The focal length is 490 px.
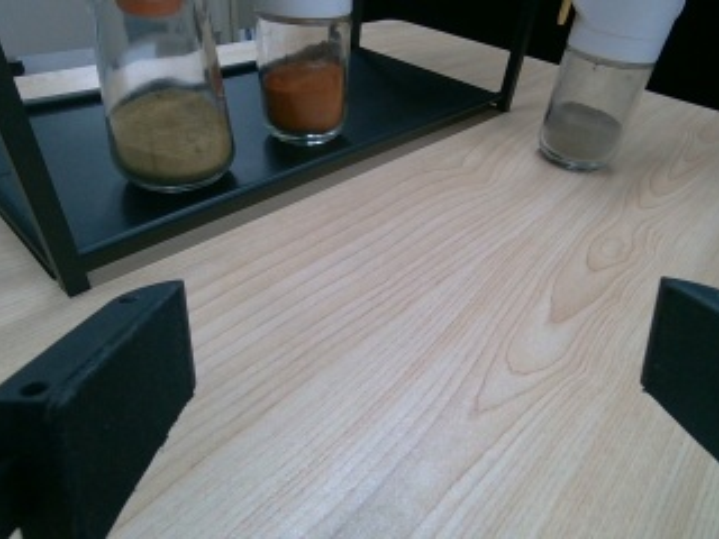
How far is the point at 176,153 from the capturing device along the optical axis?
26.0cm

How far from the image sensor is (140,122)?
249 mm

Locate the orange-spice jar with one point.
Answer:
(304, 68)

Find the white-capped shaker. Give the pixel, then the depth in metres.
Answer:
[601, 79], 0.322 metres

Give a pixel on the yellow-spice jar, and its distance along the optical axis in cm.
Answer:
[162,95], 24.4 cm

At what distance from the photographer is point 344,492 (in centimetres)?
16.1

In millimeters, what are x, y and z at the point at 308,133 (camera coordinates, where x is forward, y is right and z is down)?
(334, -34, -93)

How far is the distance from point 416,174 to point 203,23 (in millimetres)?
165

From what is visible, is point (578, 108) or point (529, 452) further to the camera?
point (578, 108)

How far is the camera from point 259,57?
1.051 feet

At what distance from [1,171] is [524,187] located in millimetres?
328

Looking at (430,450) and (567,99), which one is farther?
(567,99)

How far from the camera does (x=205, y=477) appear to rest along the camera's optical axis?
0.16m

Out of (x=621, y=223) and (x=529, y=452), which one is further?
(x=621, y=223)

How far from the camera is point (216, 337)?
0.21 meters

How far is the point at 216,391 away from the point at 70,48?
163.9 centimetres

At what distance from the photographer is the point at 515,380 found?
205mm

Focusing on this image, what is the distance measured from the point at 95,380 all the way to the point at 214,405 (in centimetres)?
12.4

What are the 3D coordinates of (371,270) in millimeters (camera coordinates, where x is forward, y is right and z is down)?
(256, 7, 1)

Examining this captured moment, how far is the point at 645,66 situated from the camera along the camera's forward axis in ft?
1.03
